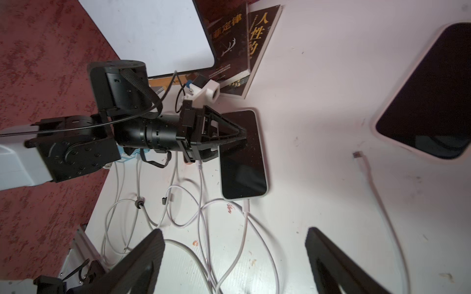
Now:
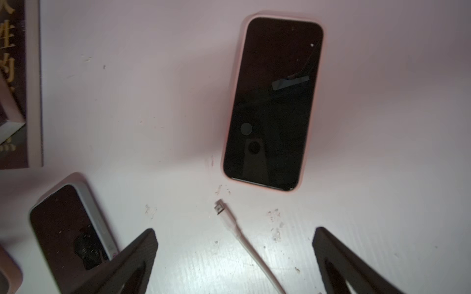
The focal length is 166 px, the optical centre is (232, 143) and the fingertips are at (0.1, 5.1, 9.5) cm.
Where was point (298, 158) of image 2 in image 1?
out of view
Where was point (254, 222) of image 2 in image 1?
[386, 180]
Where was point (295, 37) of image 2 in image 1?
out of view
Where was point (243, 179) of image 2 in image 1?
[392, 139]
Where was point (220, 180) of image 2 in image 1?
[365, 137]
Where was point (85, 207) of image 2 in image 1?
[256, 124]
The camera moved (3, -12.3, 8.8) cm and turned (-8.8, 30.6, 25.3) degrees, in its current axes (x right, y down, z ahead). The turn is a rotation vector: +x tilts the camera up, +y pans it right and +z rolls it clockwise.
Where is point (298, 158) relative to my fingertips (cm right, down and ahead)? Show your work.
In image 1: out of view, so can't triangulate
Depth by eye ≈ 14.8 cm
Right of the camera = (x - centre x) * depth / focal length = (298 - 232) * 14.8 / 166 = 5.9 cm
Down from the camera = (y - centre y) * depth / focal length = (158 - 143) * 14.8 / 166 = 1.3 cm
Offset = (right, down, depth) - fingertips = (5.9, 1.3, 14.8) - (0.1, 5.1, 9.5) = (5.8, -3.8, 5.3) cm
Between the fingers? no
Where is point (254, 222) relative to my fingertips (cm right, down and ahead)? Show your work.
In image 1: (386, 180)
Lens distortion: small
With the camera's turn undone = (386, 180) rotated by (8.8, -30.6, -25.3) degrees = (266, 113)
Shift in y = 113 - 222 = -109 px
Pixels from centre = 113 - 143 = -30 px
Depth = (focal length * move down - pixels from centre * move ahead) / shift = (166 * (-12.3) - (-30) * 8.8) / (-109) = (-2041.8 - (-264)) / (-109) = -1777.8 / (-109) = 16.3 cm
Right of the camera ≈ 2.2 cm
Down from the camera ≈ 7.3 cm
Offset = (right, down, depth) - fingertips = (2.2, 7.3, 16.3) - (0.1, 5.1, 9.5) = (2.1, 2.2, 6.8) cm
Between the fingers? no
